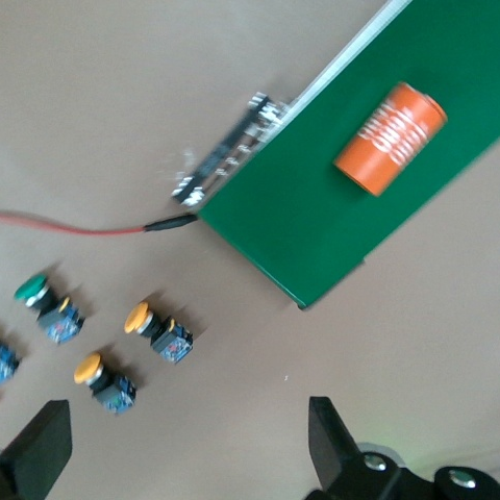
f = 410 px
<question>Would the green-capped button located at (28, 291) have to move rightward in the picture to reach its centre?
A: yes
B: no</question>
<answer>A: yes</answer>
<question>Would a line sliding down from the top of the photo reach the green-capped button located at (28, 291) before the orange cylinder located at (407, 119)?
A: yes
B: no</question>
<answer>B: no</answer>
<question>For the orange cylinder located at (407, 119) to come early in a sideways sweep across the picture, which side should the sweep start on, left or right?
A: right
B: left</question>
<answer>A: right</answer>
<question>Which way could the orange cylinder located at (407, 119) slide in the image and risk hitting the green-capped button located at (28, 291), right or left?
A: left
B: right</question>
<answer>A: left</answer>
